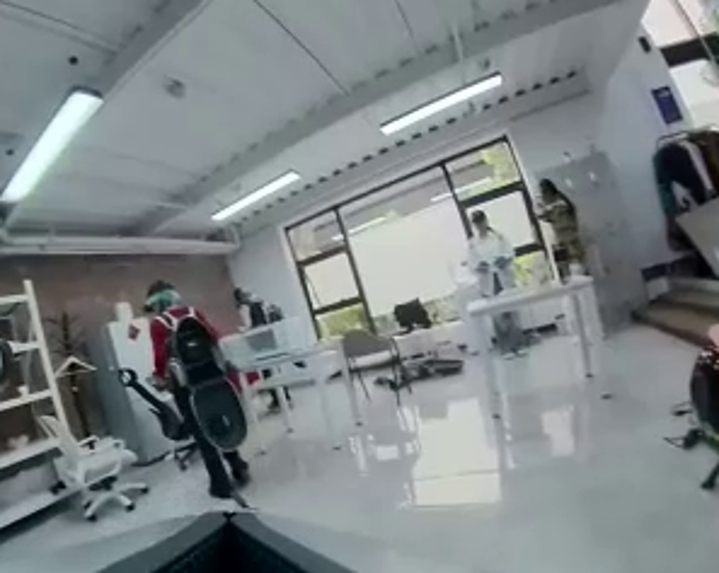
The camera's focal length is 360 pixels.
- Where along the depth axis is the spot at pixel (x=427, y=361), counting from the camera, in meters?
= 4.294
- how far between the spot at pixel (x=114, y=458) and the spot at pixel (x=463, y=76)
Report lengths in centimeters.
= 470.8
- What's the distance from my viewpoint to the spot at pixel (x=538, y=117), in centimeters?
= 459.0
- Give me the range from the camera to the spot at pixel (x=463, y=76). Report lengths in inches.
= 146.8
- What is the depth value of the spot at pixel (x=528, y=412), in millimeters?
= 2451
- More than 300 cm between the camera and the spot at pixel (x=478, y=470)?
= no
